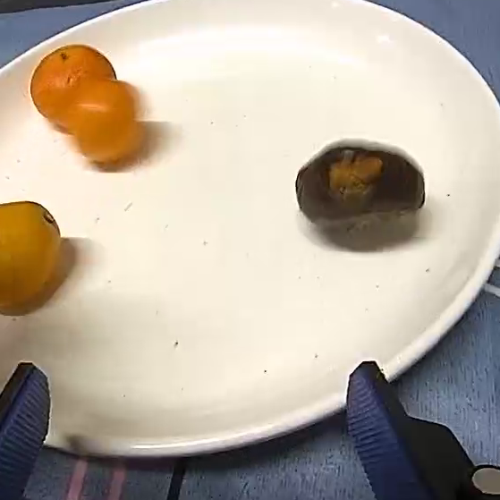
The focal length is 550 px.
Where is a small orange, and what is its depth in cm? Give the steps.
Position in the image: (64, 67)
Opposite edges: (36, 107), (97, 51)
Size in pixels = sqrt((97 - 36)^2 + (107 - 51)^2) = 83 px
Real size ≈ 4.2 cm
Depth = focal length * real size / size in pixels = 550 * 4.2 / 83 = 27.8 cm
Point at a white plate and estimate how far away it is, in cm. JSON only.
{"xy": [204, 322], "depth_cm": 18.6}
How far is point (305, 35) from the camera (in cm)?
26.9
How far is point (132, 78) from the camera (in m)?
0.291
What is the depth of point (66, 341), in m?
0.191
